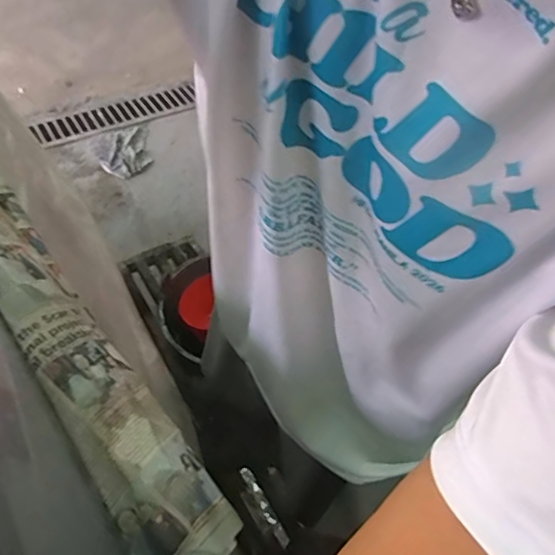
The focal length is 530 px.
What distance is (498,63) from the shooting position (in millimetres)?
171

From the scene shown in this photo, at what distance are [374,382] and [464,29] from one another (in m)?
0.24

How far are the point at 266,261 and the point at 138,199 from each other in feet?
7.37

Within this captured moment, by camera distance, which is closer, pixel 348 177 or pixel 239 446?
pixel 348 177

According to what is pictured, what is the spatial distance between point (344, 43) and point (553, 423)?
0.16 m

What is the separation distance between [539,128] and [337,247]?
0.434 feet

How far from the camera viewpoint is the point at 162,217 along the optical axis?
237.2 cm

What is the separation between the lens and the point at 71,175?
8.238 ft

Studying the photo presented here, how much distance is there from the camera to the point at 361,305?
12.53 inches

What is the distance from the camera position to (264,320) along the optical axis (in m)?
0.39

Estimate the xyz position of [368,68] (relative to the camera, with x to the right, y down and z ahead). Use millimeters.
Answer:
(36, -84, 211)

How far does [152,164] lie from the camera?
262.3cm

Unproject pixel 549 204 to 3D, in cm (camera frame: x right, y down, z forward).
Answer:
(9.5, -2.6, 18.8)

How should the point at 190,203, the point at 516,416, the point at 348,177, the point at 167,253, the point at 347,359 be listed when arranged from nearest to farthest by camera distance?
the point at 516,416 → the point at 348,177 → the point at 347,359 → the point at 167,253 → the point at 190,203

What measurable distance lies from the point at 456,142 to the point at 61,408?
0.40 meters

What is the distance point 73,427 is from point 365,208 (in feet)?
1.09

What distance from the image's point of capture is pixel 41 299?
0.50 meters

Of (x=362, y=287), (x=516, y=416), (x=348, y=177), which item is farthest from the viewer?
(x=362, y=287)

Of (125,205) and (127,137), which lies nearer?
(125,205)

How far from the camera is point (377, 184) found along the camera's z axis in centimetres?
23.5

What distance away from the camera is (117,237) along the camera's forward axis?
2283 millimetres

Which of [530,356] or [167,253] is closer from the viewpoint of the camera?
[530,356]

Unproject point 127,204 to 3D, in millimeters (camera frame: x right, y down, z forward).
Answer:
(-706, -344, 2439)
